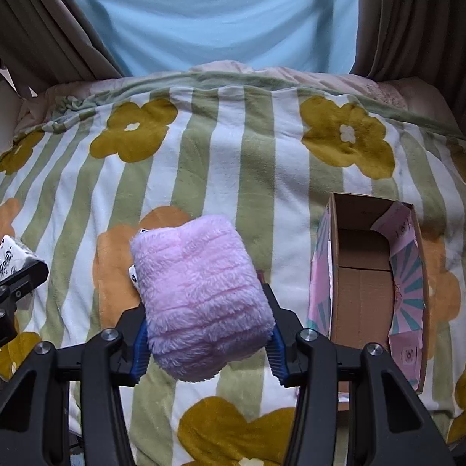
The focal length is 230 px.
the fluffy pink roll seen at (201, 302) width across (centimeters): 4.7
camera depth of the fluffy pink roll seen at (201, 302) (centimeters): 8.3
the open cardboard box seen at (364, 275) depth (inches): 13.1
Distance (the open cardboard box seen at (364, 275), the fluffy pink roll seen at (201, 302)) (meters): 0.376
